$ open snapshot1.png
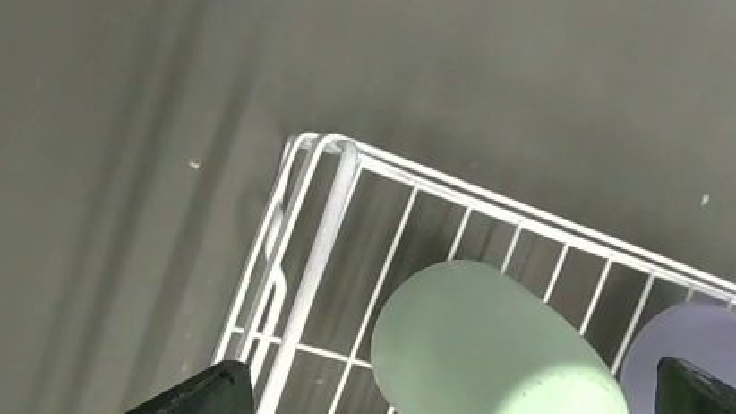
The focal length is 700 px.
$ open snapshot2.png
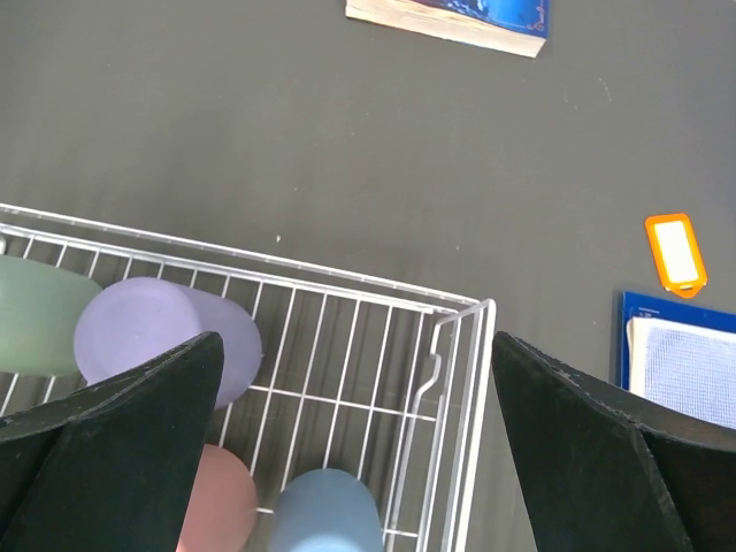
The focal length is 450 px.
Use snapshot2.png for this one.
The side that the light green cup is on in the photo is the left.
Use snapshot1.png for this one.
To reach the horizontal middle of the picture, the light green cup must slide left.
